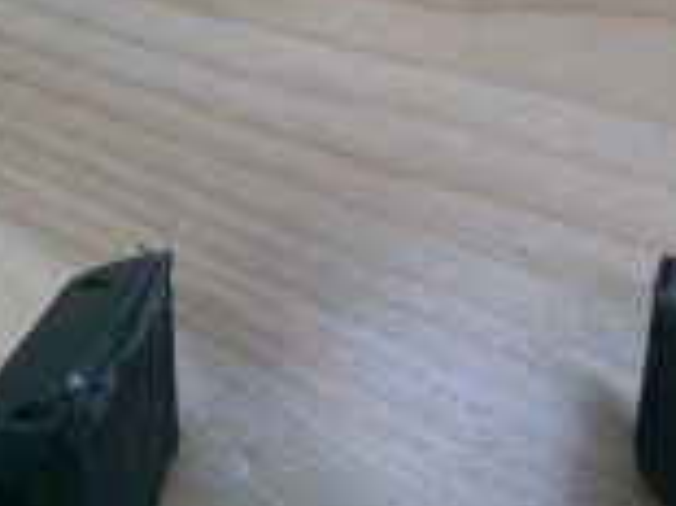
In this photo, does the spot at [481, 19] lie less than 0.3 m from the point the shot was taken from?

Yes.

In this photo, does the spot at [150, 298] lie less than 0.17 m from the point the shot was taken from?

Yes.

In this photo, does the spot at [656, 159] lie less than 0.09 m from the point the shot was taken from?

No.

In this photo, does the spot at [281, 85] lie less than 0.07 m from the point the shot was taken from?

No.

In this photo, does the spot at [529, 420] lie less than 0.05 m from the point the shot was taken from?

No.

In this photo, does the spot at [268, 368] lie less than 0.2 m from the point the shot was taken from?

Yes.

